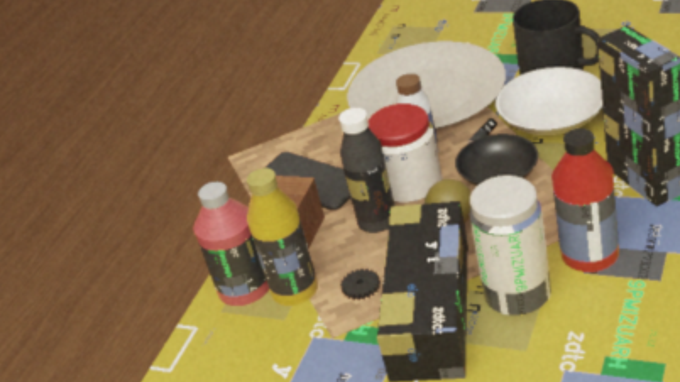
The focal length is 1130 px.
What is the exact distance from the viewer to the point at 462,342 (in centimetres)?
112.0

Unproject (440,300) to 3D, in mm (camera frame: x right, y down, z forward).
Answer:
(99, 107, 1114)

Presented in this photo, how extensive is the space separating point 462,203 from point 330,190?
0.194 metres

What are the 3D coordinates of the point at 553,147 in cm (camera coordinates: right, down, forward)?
(26.1, -5.3, 138.1)

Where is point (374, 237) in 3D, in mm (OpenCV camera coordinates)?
(40, 54, 1313)

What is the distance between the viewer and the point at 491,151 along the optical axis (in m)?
1.383

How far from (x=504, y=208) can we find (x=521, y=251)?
0.048 meters

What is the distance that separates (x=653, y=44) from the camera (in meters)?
1.187

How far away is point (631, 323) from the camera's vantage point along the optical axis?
1131mm

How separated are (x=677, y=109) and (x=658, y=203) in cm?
11.8

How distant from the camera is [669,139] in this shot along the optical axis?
121.2cm

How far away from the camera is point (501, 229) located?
1099 mm

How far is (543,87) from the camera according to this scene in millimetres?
1459

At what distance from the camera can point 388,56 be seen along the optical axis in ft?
5.218

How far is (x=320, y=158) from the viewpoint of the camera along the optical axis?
146.1 cm

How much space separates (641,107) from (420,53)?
45.5 cm
